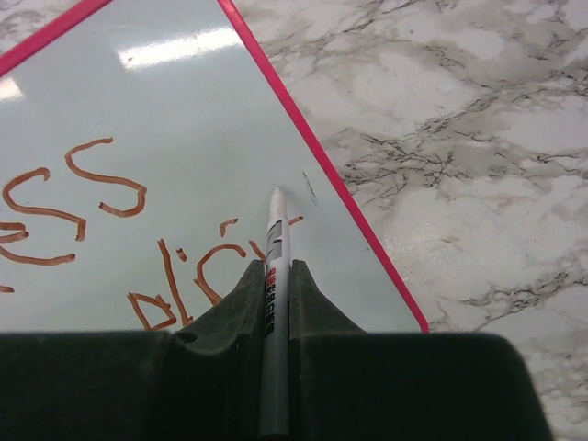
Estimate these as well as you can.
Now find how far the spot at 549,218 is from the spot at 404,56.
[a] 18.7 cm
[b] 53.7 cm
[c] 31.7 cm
a
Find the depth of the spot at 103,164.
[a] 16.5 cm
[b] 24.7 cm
a
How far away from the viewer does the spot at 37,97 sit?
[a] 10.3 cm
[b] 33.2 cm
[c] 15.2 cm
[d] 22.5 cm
c
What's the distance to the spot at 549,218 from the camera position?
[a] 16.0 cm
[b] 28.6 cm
b
